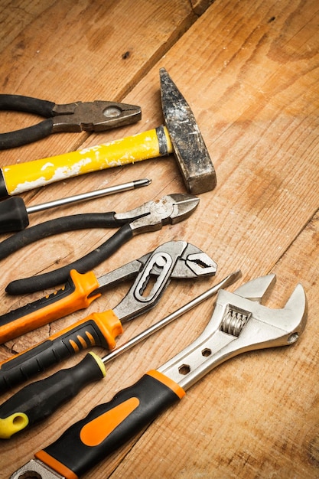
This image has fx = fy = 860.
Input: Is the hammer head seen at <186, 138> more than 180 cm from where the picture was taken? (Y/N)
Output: N
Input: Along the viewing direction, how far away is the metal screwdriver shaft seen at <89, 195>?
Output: 72.0 cm
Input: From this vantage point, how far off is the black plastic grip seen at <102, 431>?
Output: 60.8 cm
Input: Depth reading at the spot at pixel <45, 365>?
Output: 63.7 cm
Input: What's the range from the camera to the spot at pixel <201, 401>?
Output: 64.1 cm
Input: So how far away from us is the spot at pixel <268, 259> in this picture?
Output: 69.8 cm
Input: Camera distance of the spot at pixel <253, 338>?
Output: 64.6 cm
